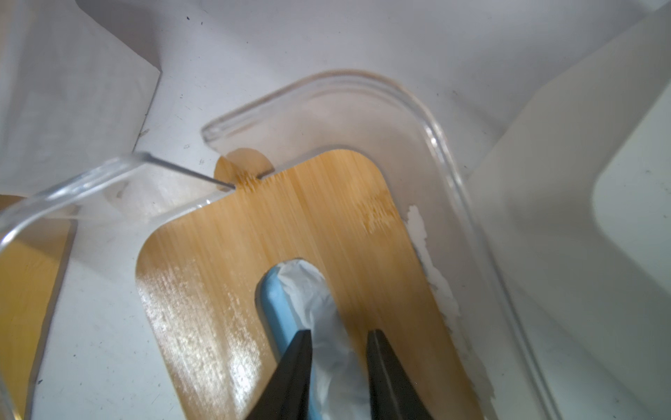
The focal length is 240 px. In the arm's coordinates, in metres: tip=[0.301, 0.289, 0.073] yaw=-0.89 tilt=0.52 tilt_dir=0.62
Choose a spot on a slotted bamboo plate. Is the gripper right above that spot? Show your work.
Slotted bamboo plate: pixel (290, 218)
Going straight down, the gripper lands at: (338, 342)
Gap right in the picture: about -0.019 m
Gap up in the picture: about 0.046 m
Picture right, in the arm's axes = (cos(yaw), sin(yaw)) = (cos(-0.89), sin(-0.89)) = (0.629, -0.777)
Picture up, in the arm's axes = (-sin(yaw), cos(yaw)) = (0.777, 0.629)
Move = gap right * picture right + gap up * picture up = -0.019 * (0.629, -0.777) + 0.046 * (0.777, 0.629) = (0.024, 0.044) m
New position = tip + move = (0.301, 0.289) + (0.024, 0.044) = (0.325, 0.333) m
Distance to move = sqrt(0.024^2 + 0.044^2) = 0.050 m
Lined up (within 0.02 m)? 0.050 >= 0.02, so no
